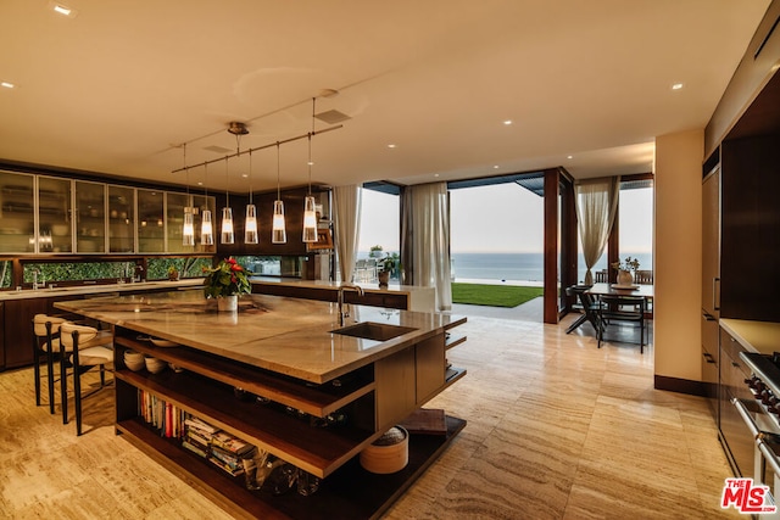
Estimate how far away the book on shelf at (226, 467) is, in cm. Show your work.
Endpoints: (212, 456), (242, 473)
True size ≈ 20.8 cm
Size in the image = sqrt((242 - 212)^2 + (473 - 456)^2) = 34 px
Focal length ≈ 360 px
Distance = focal length * true size / size in the image = 360 * 20.8 / 34 = 220.2 cm
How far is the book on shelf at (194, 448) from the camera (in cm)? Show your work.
Endpoints: (182, 441), (207, 455)
True size ≈ 18.6 cm
Size in the image = sqrt((207 - 182)^2 + (455 - 441)^2) = 29 px
Distance = focal length * true size / size in the image = 360 * 18.6 / 29 = 230.9 cm
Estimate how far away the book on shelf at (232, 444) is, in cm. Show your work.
Endpoints: (213, 435), (251, 450)
True size ≈ 24.4 cm
Size in the image = sqrt((251 - 213)^2 + (450 - 435)^2) = 41 px
Distance = focal length * true size / size in the image = 360 * 24.4 / 41 = 214.2 cm
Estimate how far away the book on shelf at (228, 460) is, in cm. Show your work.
Endpoints: (211, 454), (242, 467)
True size ≈ 20.0 cm
Size in the image = sqrt((242 - 211)^2 + (467 - 454)^2) = 34 px
Distance = focal length * true size / size in the image = 360 * 20.0 / 34 = 211.8 cm
